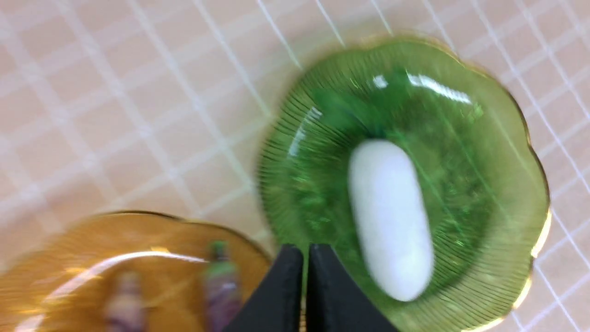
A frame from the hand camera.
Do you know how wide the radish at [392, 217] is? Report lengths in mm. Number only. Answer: 51
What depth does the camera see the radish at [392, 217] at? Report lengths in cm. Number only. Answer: 28.8
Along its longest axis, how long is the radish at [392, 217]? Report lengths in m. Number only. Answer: 0.120
